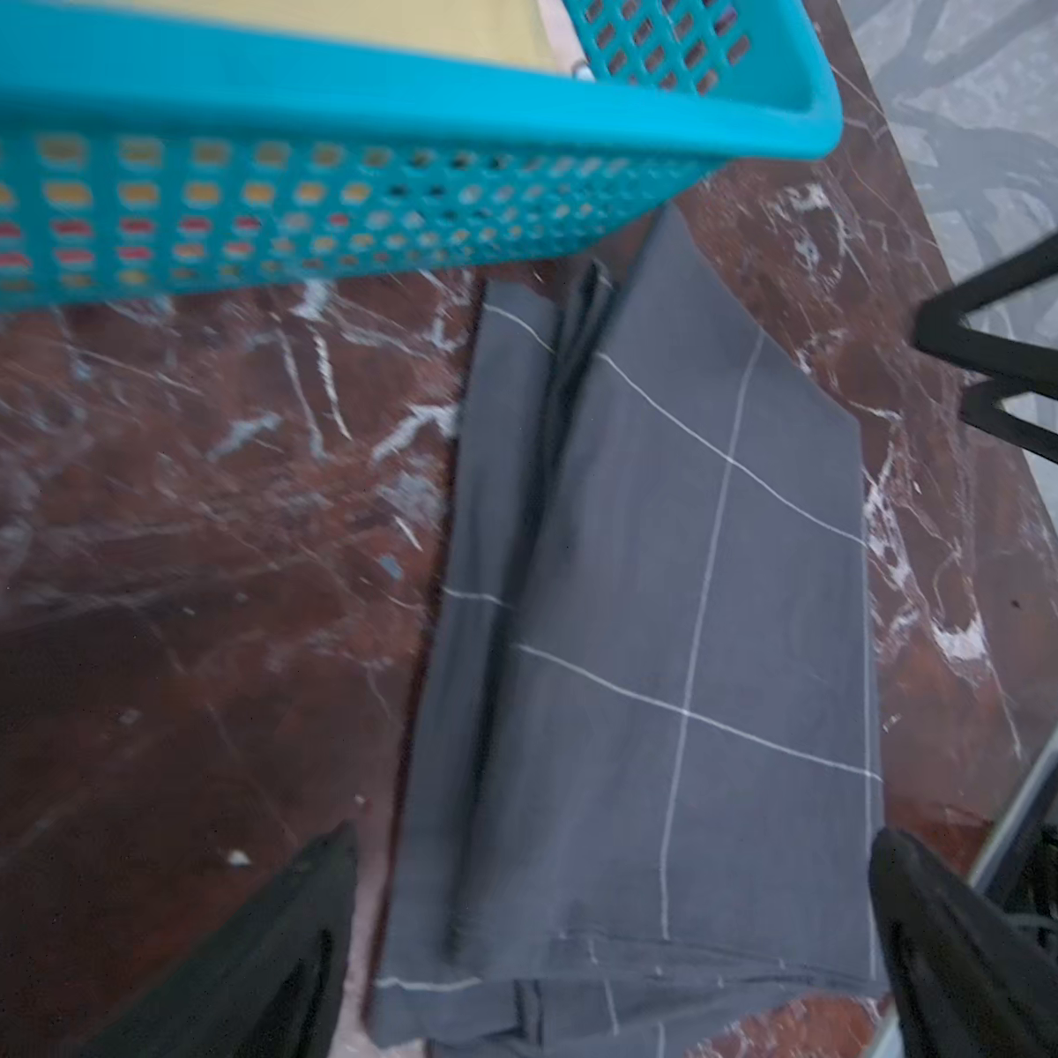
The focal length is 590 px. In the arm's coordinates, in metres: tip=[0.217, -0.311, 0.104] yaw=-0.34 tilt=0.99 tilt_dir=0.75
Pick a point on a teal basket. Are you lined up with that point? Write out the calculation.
Teal basket: pixel (16, 156)
Going straight down, the gripper lands at: (420, 820)
Gap right in the image ≈ -0.099 m
Gap up in the image ≈ 0.097 m
Image right, in the arm's axes = (cos(yaw), sin(yaw)) = (cos(-0.34), sin(-0.34)) = (0.943, -0.333)
Image up, in the arm's axes = (-sin(yaw), cos(yaw)) = (0.333, 0.943)
Move = gap right × image right + gap up × image up = -0.099 × (0.943, -0.333) + 0.097 × (0.333, 0.943) = (-0.061, 0.124) m
New position = tip + move = (0.217, -0.311) + (-0.061, 0.124) = (0.156, -0.187) m
Distance to move = √((-0.061)² + 0.124²) = 0.138 m
Lined up (within 0.02 m)? 0.138 ≥ 0.02, so no
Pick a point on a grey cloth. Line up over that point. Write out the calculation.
Grey cloth: pixel (644, 806)
Going straight down, the gripper lands at: (420, 820)
Gap right in the image ≈ 0.068 m
Gap up in the image ≈ 0.002 m
Image right, in the arm's axes = (cos(yaw), sin(yaw)) = (cos(-0.34), sin(-0.34)) = (0.943, -0.333)
Image up, in the arm's axes = (-sin(yaw), cos(yaw)) = (0.333, 0.943)
Move = gap right × image right + gap up × image up = 0.068 × (0.943, -0.333) + 0.002 × (0.333, 0.943) = (0.065, -0.021) m
New position = tip + move = (0.217, -0.311) + (0.065, -0.021) = (0.282, -0.332) m
Distance to move = √(0.065² + (-0.021)²) = 0.068 m
Lined up already (within 0.02 m)? 0.068 ≥ 0.02, so no
